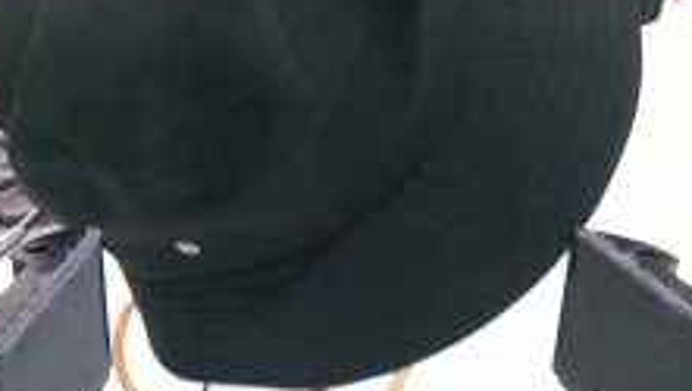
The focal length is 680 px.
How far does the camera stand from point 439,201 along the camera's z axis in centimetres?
14.4

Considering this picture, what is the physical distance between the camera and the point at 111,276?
39.2cm

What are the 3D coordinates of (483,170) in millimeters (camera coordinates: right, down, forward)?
(28, -5, 144)

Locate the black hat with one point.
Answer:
(308, 98)

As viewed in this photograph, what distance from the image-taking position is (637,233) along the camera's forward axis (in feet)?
1.438

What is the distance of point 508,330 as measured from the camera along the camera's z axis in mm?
365

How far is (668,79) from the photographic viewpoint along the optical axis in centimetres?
62.1

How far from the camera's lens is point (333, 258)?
0.145m

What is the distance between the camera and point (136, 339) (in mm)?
351

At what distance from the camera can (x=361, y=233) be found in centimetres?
14.4
